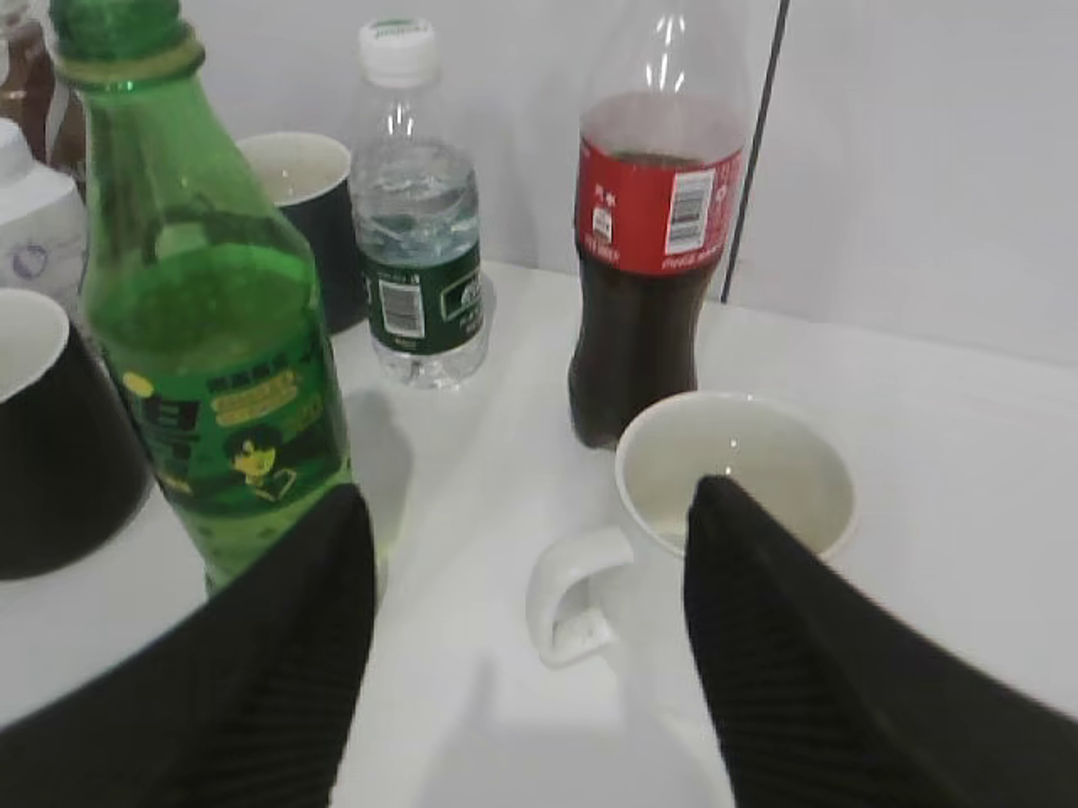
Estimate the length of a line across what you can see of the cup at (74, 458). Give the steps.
Actual size ≈ 9.0 cm
Edge pixels: (74, 329), (74, 559)
Apparent size = 559 - 329 = 230 px
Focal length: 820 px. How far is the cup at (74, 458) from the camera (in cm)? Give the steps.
Depth = focal length * actual size / apparent size = 820 * 9.0 / 230 = 32.1 cm
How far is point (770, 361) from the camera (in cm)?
42.6
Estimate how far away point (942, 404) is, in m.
0.397
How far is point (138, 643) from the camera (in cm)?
30.4
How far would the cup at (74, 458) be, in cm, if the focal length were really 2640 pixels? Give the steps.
Depth = focal length * actual size / apparent size = 2640 * 9.0 / 230 = 103.3 cm
